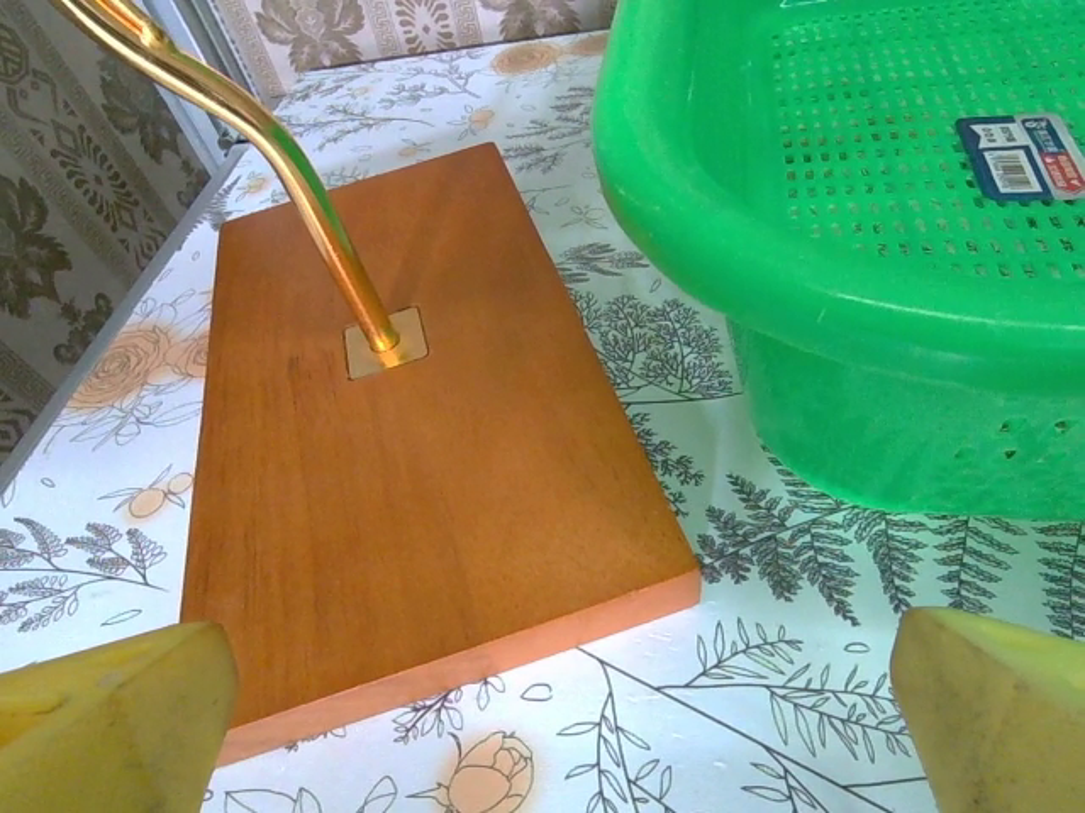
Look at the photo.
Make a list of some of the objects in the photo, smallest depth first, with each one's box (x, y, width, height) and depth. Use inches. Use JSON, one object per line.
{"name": "green plastic basket", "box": [593, 0, 492, 520], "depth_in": 3.0}
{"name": "wooden stand with gold pole", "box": [54, 0, 646, 764], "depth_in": 6.8}

